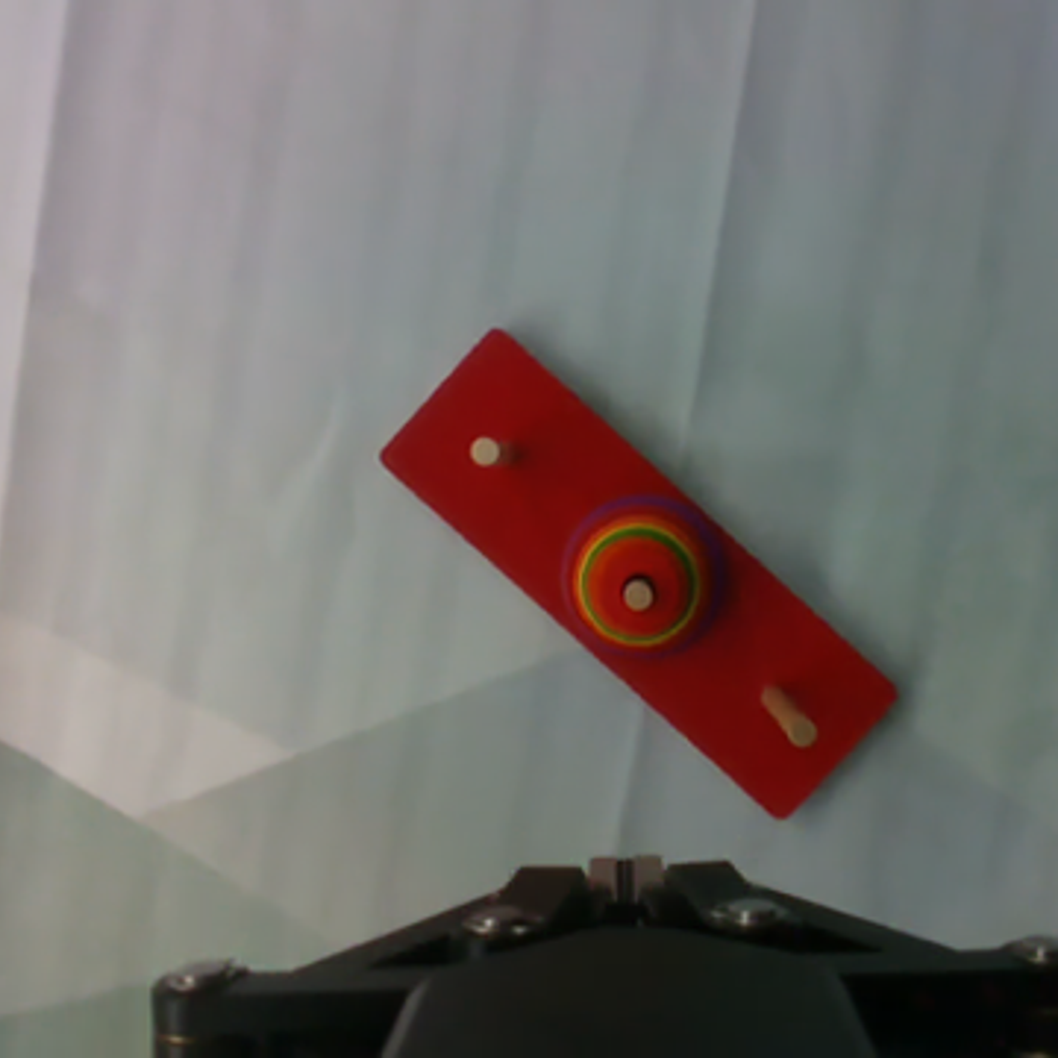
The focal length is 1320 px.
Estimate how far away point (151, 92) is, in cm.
42.7
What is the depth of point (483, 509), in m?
0.43
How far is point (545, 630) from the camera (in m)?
0.44
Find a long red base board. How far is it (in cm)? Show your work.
Position in the image: (518, 501)
Edge pixels: (435, 390), (841, 756)
Apparent size = sqrt((841 - 435)**2 + (756 - 390)**2) = 547 px
Physical size ~ 17.8 cm
Depth = focal length * physical size / apparent size = 1320 * 17.8 / 547 = 43.0 cm
